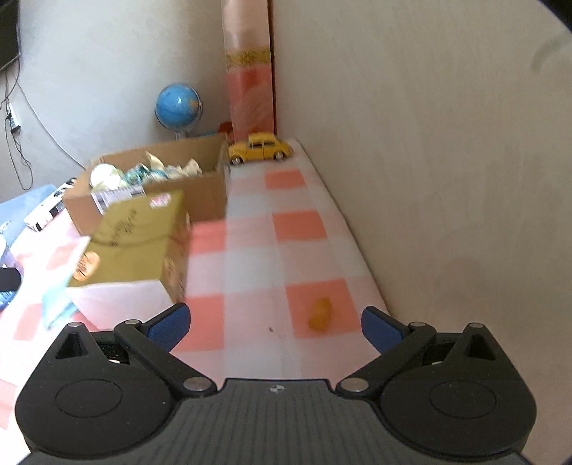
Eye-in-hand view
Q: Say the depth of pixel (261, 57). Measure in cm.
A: approximately 68.7 centimetres
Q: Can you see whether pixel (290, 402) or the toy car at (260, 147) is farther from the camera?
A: the toy car at (260, 147)
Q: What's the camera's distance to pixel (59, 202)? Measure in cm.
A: approximately 37.4 centimetres
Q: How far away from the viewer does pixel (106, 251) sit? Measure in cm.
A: approximately 19.2 centimetres
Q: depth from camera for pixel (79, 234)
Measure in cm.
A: approximately 31.8 centimetres
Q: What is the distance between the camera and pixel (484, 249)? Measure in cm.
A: approximately 10.7 centimetres
